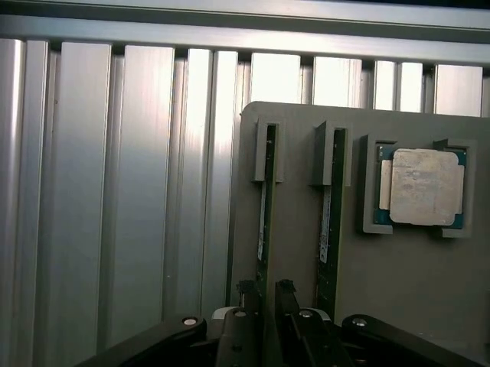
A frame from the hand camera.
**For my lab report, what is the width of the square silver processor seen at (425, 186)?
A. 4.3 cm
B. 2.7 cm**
A

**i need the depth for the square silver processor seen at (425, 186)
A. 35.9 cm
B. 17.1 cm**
B

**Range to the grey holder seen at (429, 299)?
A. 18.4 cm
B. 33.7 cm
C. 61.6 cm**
A

